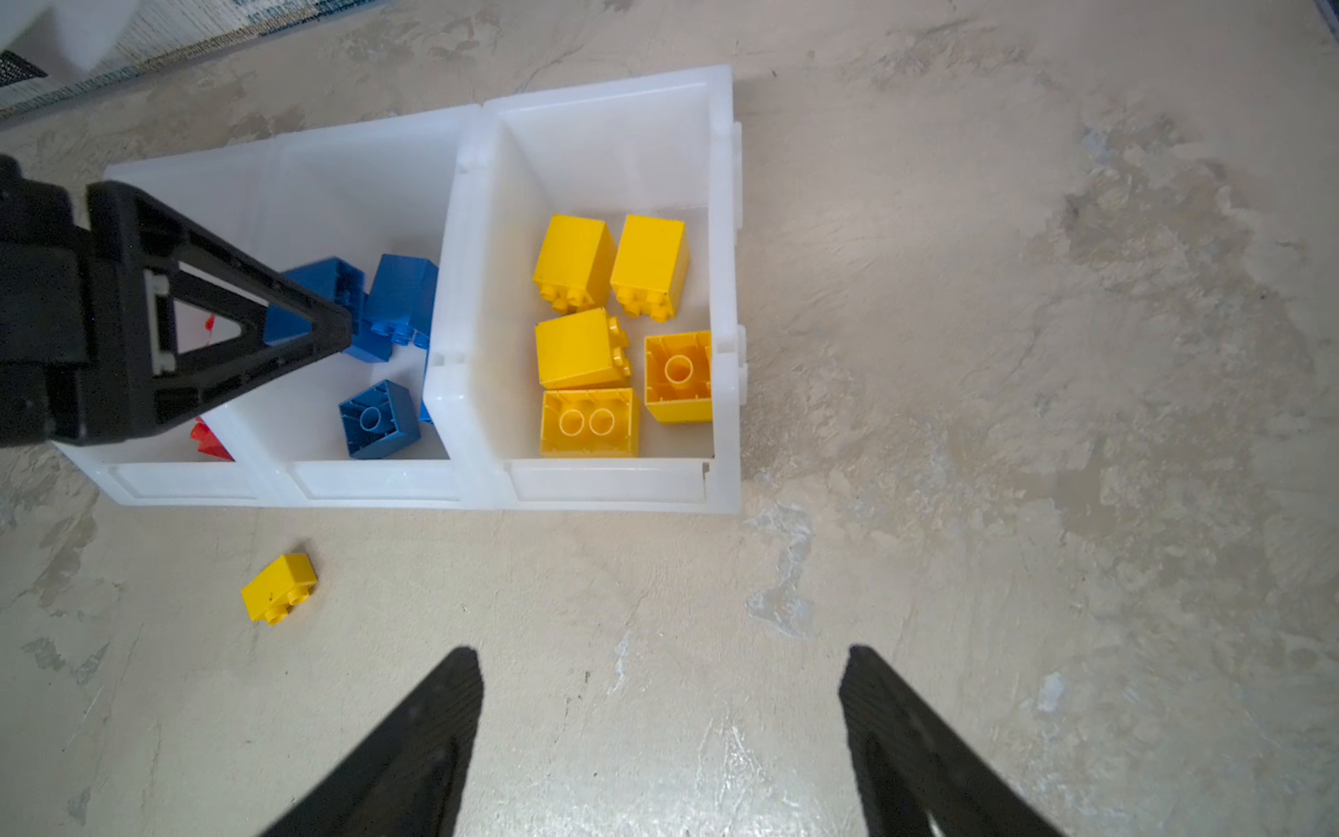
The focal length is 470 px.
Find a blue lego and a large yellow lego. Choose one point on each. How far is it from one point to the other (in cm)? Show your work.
Blue lego: at (379, 423), depth ≈ 26.3 cm
Large yellow lego: at (676, 353), depth ≈ 22.4 cm
Offset across the image ≈ 16.8 cm
Depth offset = 26.3 − 22.4 = 3.9 cm
Distance = √(offset across the image² + depth offset²) = √(16.8² + 3.9²) = 17.2 cm
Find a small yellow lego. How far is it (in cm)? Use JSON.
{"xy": [579, 341], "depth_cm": 24.0}
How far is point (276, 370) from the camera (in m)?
0.173
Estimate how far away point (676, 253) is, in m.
0.242
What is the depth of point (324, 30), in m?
0.394
